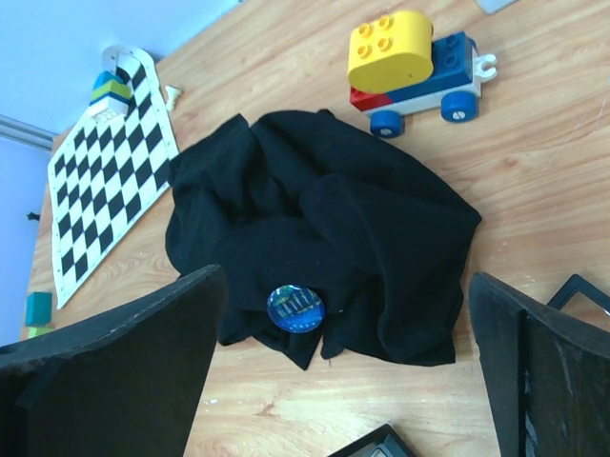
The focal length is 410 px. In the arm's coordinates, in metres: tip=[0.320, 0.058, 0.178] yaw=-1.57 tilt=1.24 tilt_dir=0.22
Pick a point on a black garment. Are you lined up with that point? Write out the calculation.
Black garment: pixel (343, 209)
Where the gripper would land if lowered vertically: (484, 310)
Gap right in the image ≈ -0.069 m
Gap up in the image ≈ 0.066 m
Image right, in the arm's axes = (cos(yaw), sin(yaw)) = (cos(-1.57), sin(-1.57)) = (0.001, -1.000)
Image up, in the arm's axes = (-sin(yaw), cos(yaw)) = (1.000, 0.001)
Move = gap right * image right + gap up * image up = -0.069 * (0.001, -1.000) + 0.066 * (1.000, 0.001) = (0.066, 0.069) m
New position = tip + move = (0.320, 0.058) + (0.066, 0.069) = (0.386, 0.127) m
Distance to move = sqrt(0.066^2 + 0.069^2) = 0.095 m
Lined up (within 0.02 m)? 0.095 >= 0.02, so no
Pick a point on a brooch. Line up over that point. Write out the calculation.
Brooch: pixel (294, 307)
Where the gripper would land if lowered vertically: (484, 310)
Gap right in the image ≈ -0.127 m
Gap up in the image ≈ 0.005 m
Image right, in the arm's axes = (cos(yaw), sin(yaw)) = (cos(-1.57), sin(-1.57)) = (0.001, -1.000)
Image up, in the arm's axes = (-sin(yaw), cos(yaw)) = (1.000, 0.001)
Move = gap right * image right + gap up * image up = -0.127 * (0.001, -1.000) + 0.005 * (1.000, 0.001) = (0.005, 0.127) m
New position = tip + move = (0.320, 0.058) + (0.005, 0.127) = (0.325, 0.185) m
Distance to move = sqrt(0.005^2 + 0.127^2) = 0.127 m
Lined up before the move (within 0.02 m)? 0.127 >= 0.02, so no
